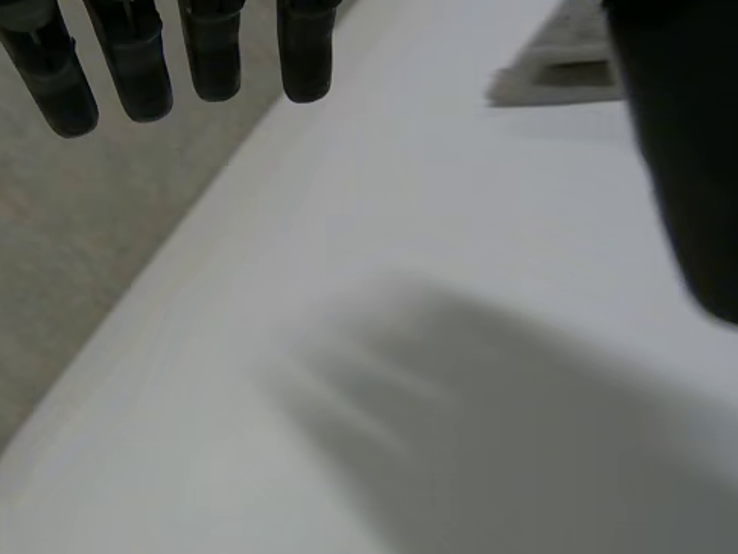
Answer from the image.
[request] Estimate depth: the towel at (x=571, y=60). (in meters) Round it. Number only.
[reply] 0.30
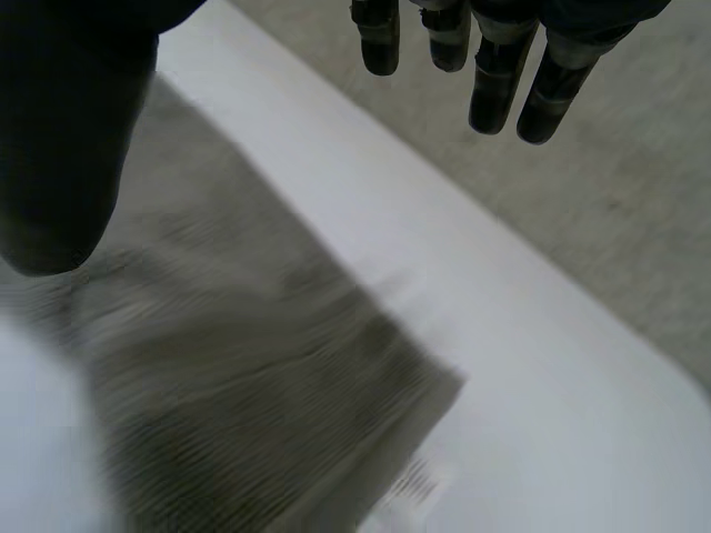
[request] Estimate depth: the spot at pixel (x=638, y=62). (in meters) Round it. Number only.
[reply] 0.50
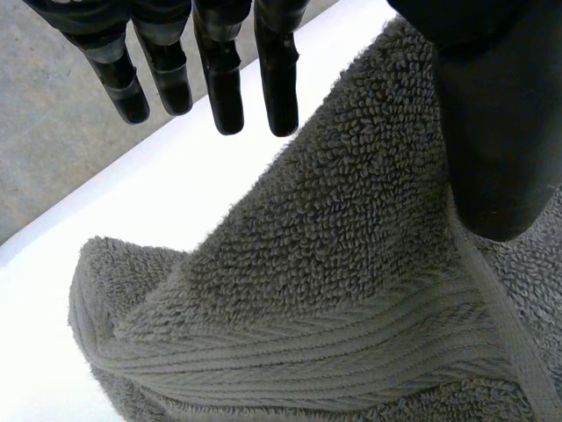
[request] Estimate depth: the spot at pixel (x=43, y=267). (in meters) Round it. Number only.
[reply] 0.40
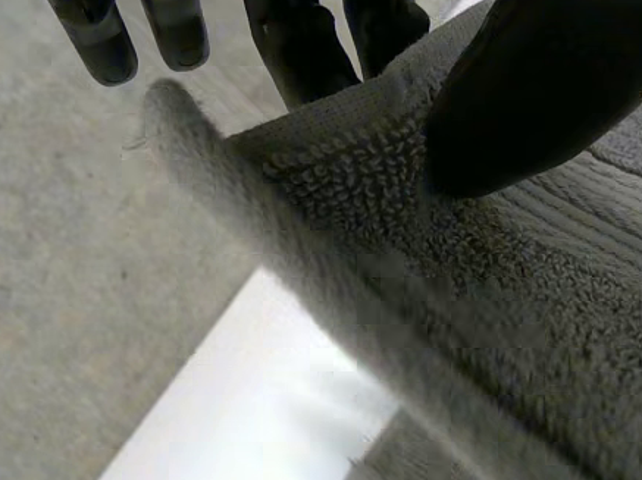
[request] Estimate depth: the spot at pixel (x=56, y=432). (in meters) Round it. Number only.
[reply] 0.52
